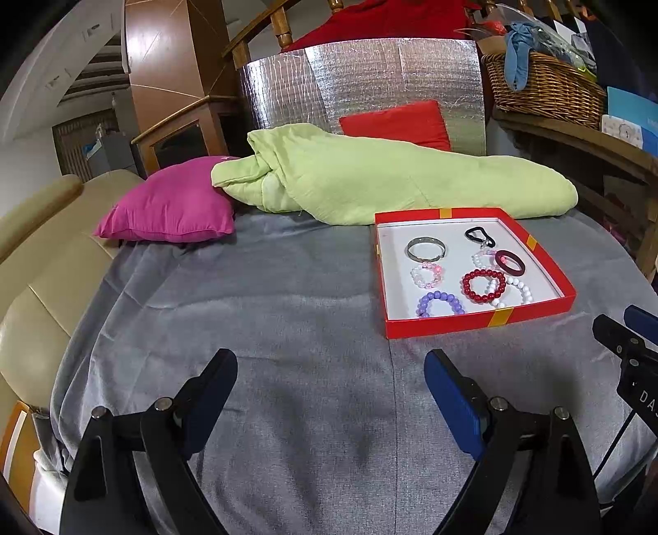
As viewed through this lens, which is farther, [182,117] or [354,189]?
[182,117]

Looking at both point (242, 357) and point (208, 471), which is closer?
point (208, 471)

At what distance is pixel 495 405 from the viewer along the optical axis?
0.210 feet

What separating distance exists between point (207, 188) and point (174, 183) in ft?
0.36

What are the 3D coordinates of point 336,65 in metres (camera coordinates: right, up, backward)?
(0.031, 0.858, -0.726)

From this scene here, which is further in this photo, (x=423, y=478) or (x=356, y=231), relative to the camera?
(x=356, y=231)

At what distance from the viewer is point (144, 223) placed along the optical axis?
18.86 inches

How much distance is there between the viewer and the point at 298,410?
22.1 cm

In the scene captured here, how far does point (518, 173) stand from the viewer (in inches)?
15.63

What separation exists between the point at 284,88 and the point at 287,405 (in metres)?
1.10

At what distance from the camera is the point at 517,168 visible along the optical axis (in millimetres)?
408

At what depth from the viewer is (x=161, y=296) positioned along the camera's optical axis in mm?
455

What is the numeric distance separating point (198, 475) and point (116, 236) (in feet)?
2.01

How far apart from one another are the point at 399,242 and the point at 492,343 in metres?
0.23

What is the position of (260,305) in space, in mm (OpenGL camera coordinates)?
(-100, -34, -360)

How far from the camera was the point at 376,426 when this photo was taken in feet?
0.64

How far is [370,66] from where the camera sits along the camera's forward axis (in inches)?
28.13

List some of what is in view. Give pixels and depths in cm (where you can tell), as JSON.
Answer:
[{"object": "beige sofa", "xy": [37, 264]}, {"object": "shallow red box", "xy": [477, 325], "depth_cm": 24.3}, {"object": "pink pillow", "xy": [169, 206], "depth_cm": 49.9}, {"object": "red bead bracelet", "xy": [483, 285]}, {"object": "silver bangle", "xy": [426, 249]}]
